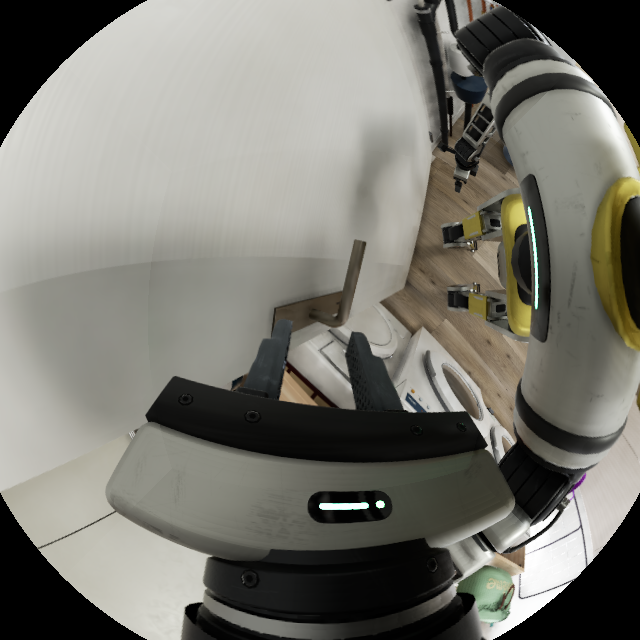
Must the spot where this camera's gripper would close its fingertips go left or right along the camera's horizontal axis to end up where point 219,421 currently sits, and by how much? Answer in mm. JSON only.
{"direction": "left", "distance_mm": 27}

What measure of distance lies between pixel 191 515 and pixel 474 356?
1.474m

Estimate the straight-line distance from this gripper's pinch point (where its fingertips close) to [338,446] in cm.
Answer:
10.3

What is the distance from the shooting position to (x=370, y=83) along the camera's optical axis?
8.48 inches

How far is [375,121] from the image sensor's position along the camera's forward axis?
0.927 ft

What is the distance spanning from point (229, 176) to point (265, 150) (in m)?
0.047

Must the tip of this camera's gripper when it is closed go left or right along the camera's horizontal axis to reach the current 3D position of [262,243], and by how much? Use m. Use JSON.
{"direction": "left", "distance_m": 0.056}

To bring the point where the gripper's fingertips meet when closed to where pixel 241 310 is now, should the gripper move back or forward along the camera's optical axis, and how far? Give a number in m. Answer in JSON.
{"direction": "forward", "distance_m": 0.057}

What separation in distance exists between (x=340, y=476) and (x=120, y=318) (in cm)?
15.6

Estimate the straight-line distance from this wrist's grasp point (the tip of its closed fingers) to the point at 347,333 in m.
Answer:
0.612

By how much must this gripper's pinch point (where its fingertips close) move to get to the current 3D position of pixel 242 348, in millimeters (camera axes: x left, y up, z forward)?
(85, -19, 77)

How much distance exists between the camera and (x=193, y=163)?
0.351ft

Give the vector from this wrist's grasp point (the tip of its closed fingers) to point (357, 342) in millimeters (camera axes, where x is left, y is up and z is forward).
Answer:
(-24, -1, -16)

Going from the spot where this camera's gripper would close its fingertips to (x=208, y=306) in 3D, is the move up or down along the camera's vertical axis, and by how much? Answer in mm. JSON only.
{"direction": "up", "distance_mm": 24}

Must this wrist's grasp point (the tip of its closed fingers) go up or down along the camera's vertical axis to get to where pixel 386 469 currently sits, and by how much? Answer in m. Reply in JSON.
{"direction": "down", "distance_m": 0.025}

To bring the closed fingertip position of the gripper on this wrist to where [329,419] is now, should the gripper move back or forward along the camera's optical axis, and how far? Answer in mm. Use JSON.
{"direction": "back", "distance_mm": 93}

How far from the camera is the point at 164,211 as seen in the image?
0.107 m

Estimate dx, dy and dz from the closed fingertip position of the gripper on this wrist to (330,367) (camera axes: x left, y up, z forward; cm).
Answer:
(-3.1, -12.6, 48.0)

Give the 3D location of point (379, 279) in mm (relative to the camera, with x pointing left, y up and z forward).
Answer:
(-182, 124, 645)

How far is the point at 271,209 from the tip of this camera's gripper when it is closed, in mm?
135
